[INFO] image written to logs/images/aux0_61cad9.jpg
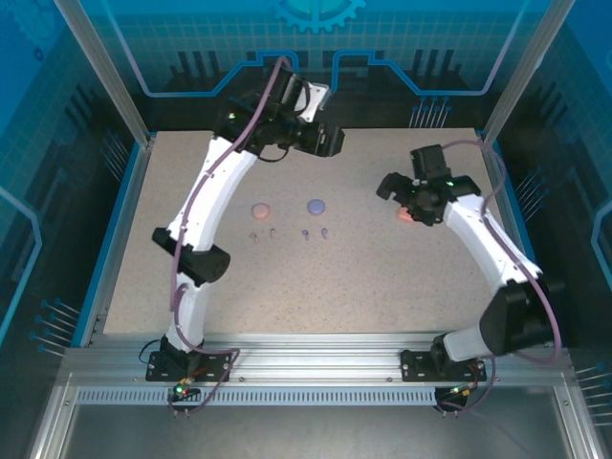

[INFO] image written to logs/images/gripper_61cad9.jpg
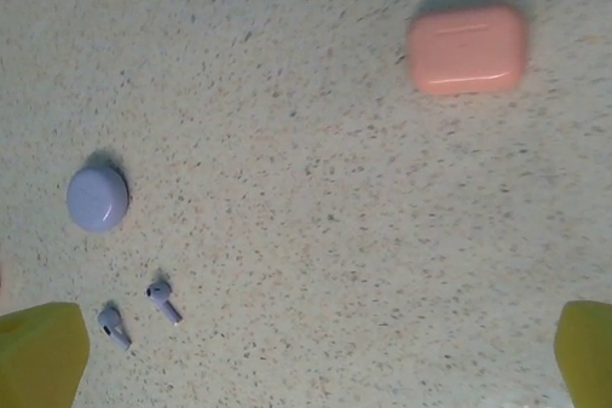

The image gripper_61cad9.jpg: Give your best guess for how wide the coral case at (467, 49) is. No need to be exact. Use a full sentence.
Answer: The estimated width of the coral case at (467, 49) is 6 cm.
